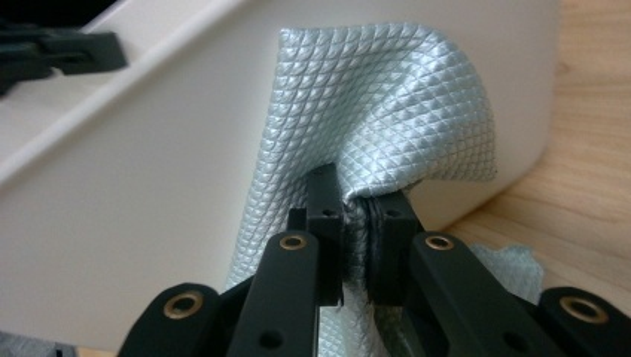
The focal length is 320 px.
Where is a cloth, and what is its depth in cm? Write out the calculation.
Location: (372, 104)
Endpoints: (290, 29), (359, 194)
Apparent size = √((359 − 290)² + (194 − 29)²) = 179 px
Actual size ≈ 4.5 cm
Distance = focal length × actual size / apparent size = 320 × 4.5 / 179 = 8.0 cm
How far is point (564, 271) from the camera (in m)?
0.143
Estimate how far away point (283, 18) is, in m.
0.080
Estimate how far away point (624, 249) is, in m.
0.138
